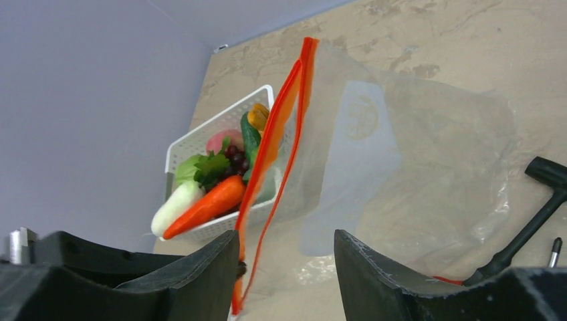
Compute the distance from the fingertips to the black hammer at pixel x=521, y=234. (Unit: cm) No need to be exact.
27

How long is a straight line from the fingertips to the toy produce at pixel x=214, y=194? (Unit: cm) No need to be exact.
34

